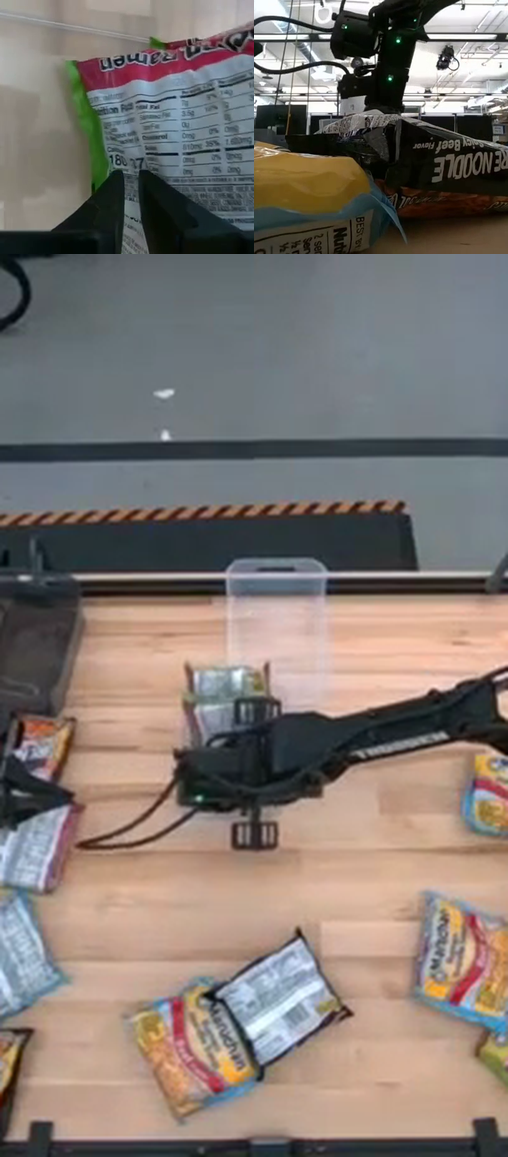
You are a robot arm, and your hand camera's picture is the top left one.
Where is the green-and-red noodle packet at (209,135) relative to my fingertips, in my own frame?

Right: 2.8 centimetres / up: 2.3 centimetres / back: 0.7 centimetres.

